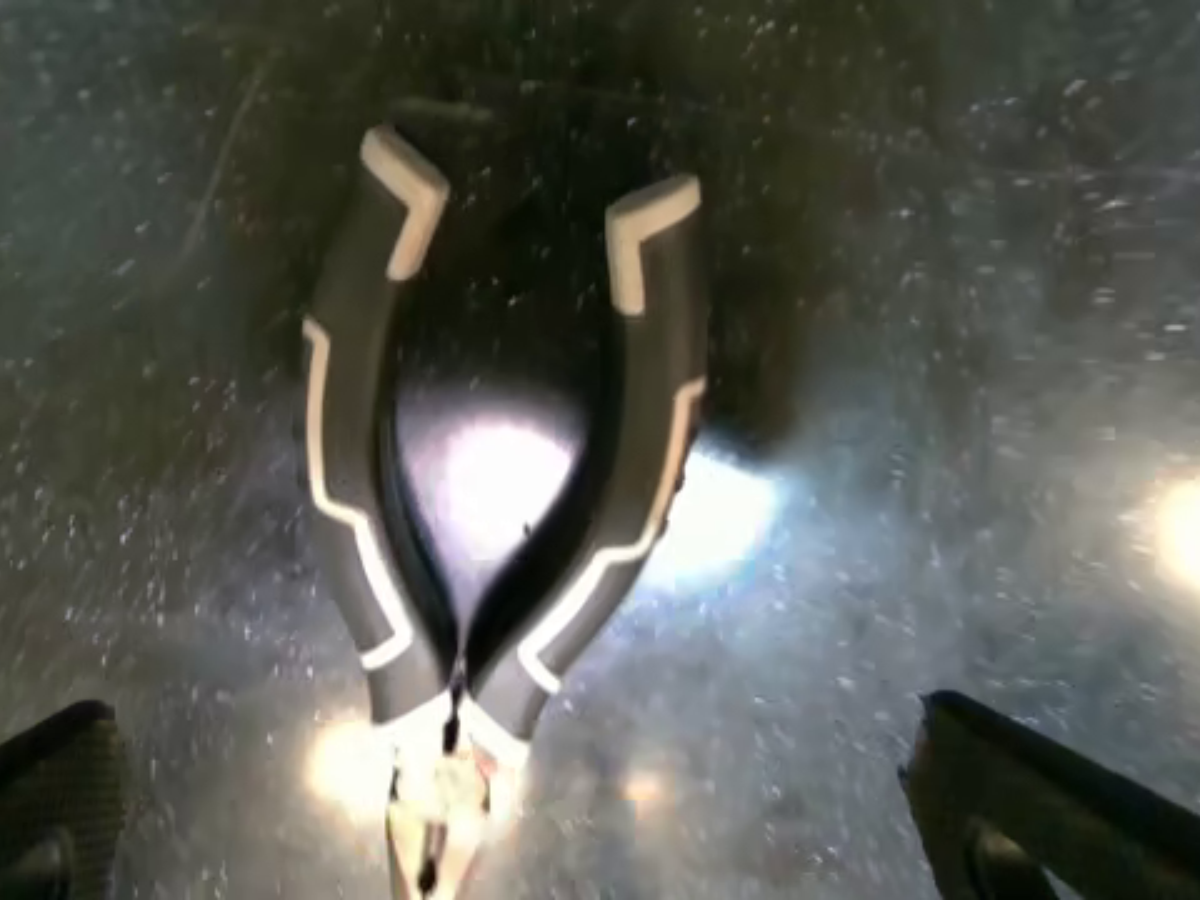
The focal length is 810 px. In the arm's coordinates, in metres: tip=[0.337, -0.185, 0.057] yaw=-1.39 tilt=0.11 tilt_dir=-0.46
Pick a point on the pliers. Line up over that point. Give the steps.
Pliers: at (456, 696)
Going straight down, the gripper lands at: (498, 562)
Offset right in the picture ~ -0.008 m
Offset up in the picture ~ -0.022 m
Picture right, in the arm's axes = (cos(yaw), sin(yaw)) = (cos(-1.39), sin(-1.39)) = (0.180, -0.984)
Picture up, in the arm's axes = (-sin(yaw), cos(yaw)) = (0.984, 0.180)
Move = offset right * picture right + offset up * picture up = -0.008 * (0.180, -0.984) + (-0.022) * (0.984, 0.180) = (-0.023, 0.004) m
Target = tip + move = (0.337, -0.185) + (-0.023, 0.004) = (0.314, -0.181) m
Length of the move = sqrt((-0.023)**2 + 0.004**2) = 0.023 m
Lined up before the move (within 0.02 m)? 0.023 >= 0.02, so no
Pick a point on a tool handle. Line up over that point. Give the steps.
Tool handle: at (651, 223)
Going straight down, the gripper lands at: (498, 562)
Offset right in the picture ~ 0.020 m
Offset up in the picture ~ 0.057 m
Picture right, in the arm's axes = (cos(yaw), sin(yaw)) = (cos(-1.39), sin(-1.39)) = (0.180, -0.984)
Picture up, in the arm's axes = (-sin(yaw), cos(yaw)) = (0.984, 0.180)
Move = offset right * picture right + offset up * picture up = 0.020 * (0.180, -0.984) + 0.057 * (0.984, 0.180) = (0.060, -0.009) m
Target = tip + move = (0.337, -0.185) + (0.060, -0.009) = (0.397, -0.194) m
Length of the move = sqrt(0.060**2 + (-0.009)**2) = 0.061 m
Lined up before the move (within 0.02 m)? 0.061 >= 0.02, so no
